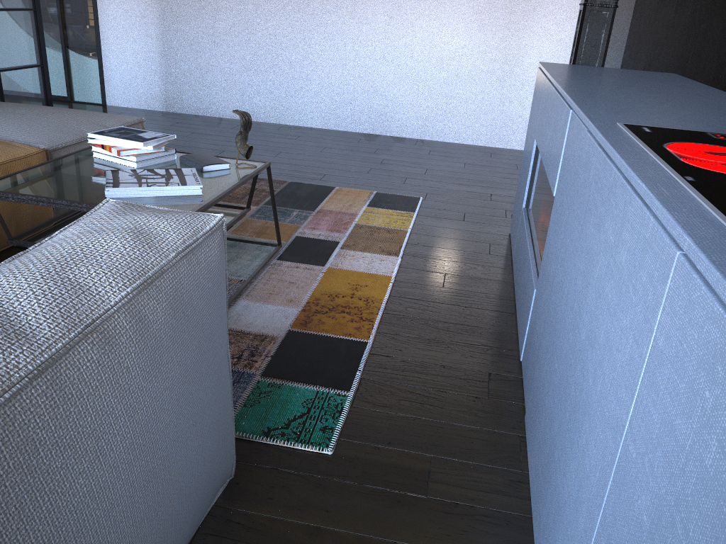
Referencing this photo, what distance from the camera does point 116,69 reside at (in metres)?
5.56

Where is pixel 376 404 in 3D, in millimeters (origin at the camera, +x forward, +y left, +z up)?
(1793, -39, -368)

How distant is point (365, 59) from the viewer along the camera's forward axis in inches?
202

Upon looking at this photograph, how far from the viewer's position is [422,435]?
1.68 m

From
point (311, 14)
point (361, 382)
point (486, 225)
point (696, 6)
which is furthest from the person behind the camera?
point (696, 6)

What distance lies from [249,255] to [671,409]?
2.20 m

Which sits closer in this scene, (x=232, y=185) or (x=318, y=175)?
(x=232, y=185)

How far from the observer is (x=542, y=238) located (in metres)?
2.08

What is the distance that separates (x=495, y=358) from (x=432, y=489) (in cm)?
68

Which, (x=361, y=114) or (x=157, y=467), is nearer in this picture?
(x=157, y=467)

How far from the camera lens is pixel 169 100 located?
220 inches

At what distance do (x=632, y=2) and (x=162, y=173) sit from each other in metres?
9.74

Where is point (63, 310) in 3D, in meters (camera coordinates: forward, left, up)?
(0.85, 0.41, -0.05)

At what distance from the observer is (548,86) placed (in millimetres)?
2377

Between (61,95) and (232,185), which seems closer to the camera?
(232,185)

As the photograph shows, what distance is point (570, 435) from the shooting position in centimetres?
114

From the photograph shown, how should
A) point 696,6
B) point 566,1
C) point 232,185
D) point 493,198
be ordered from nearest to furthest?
1. point 232,185
2. point 493,198
3. point 566,1
4. point 696,6

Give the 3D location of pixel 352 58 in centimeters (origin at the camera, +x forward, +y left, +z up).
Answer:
(514, 8, 178)

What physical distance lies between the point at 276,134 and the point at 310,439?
3.80 meters

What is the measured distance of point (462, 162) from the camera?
462cm

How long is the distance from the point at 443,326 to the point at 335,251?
753mm

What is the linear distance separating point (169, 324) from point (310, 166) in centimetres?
330

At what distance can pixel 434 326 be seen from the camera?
2.25m
